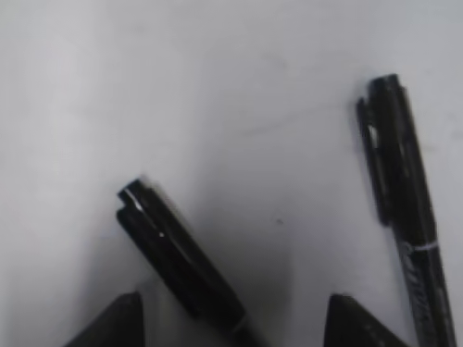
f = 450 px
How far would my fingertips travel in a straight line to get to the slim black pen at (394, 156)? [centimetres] 6.6
